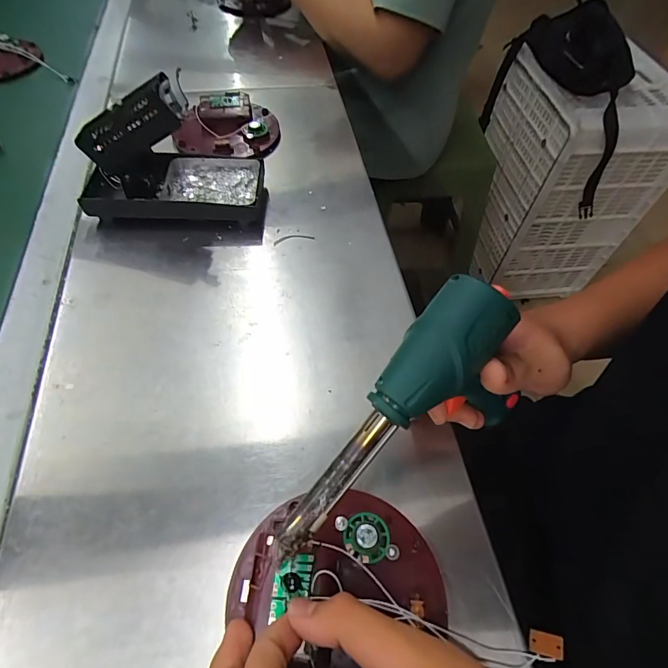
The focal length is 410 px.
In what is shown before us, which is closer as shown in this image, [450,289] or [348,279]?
[450,289]

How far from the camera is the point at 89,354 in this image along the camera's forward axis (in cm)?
32.5

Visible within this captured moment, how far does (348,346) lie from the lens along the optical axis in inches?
13.30

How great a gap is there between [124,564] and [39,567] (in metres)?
0.049

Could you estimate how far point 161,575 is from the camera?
245 millimetres

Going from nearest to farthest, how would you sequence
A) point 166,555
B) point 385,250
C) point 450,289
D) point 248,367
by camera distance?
point 450,289 < point 166,555 < point 248,367 < point 385,250

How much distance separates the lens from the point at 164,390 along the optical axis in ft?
1.030

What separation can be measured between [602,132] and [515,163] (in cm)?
25.7

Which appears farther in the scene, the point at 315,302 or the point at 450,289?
the point at 315,302

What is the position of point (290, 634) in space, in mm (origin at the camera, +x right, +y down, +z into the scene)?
(-21, 144, 199)

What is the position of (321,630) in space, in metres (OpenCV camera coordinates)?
(-0.006, 0.138, 0.193)

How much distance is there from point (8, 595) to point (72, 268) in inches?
9.89

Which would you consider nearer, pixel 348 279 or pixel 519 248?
pixel 348 279

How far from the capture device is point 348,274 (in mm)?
382

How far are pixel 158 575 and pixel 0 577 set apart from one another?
9.0 centimetres

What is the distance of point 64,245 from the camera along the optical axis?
388 millimetres

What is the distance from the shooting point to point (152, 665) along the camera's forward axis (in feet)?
0.734

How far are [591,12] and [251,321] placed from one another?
1042 millimetres

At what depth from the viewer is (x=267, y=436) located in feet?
0.966

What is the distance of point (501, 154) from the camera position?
1.089m

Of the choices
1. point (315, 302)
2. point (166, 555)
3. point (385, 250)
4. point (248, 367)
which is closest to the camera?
point (166, 555)

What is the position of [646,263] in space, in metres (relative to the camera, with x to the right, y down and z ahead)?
(0.266, -0.060, 0.354)

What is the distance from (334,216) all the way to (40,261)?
275 mm
